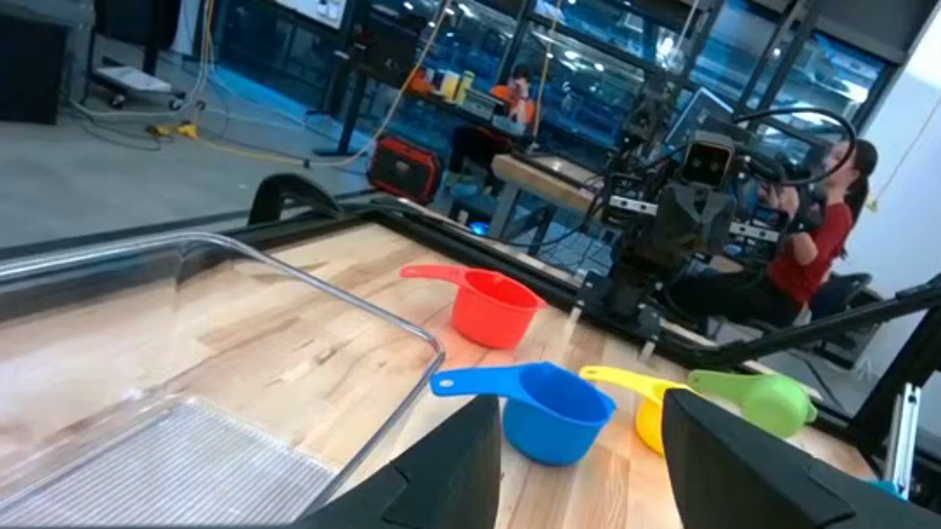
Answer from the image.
left/right distance from the fingertips to the red cup at (498,304)
In cm, please.
Close to 4.1 cm to the left.
Determine the left-right offset of the yellow measuring cup at (648,387) from the fingertips. In cm, please.
Should be 9.8 cm to the right.
fingertips to the yellow measuring cup at (648,387), forward component along the tool axis only (cm)?
36.2 cm more.
distance gripper fingertips→the blue cup at (532,391) (cm)?
Around 34.3 cm to the blue cup at (532,391).
Would moving the gripper 90 cm in its pointing direction leave it still before the red cup at (498,304)? Reply YES or NO.
NO.
